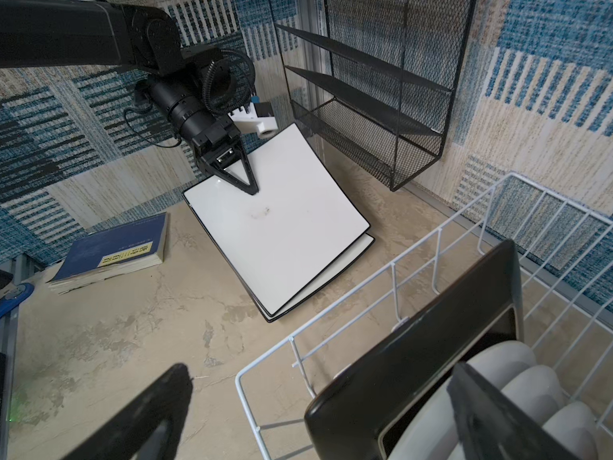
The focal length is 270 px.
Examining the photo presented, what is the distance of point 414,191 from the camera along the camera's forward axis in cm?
56.7

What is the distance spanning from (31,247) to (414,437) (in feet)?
2.497

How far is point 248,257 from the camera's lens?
0.413 m

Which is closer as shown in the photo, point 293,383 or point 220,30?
point 293,383

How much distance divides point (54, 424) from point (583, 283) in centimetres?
75.7

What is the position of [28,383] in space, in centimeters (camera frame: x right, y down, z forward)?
(-39.6, 20.4, 40.5)

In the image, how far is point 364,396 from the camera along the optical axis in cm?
15.8

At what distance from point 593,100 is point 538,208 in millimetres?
149

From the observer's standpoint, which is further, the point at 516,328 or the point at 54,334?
the point at 54,334

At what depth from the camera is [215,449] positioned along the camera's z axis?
0.318 meters

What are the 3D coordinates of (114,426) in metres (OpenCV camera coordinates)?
(-0.048, 0.046, 0.070)

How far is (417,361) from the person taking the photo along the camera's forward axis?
0.167 meters

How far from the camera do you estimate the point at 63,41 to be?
277mm

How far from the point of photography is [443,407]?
0.162 meters

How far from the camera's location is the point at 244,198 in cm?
43.0

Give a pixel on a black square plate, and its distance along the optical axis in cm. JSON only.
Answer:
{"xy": [418, 357], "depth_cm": 16.7}

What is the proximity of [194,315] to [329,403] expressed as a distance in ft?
1.118

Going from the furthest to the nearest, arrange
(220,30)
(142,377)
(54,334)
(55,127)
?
(220,30) → (55,127) → (54,334) → (142,377)
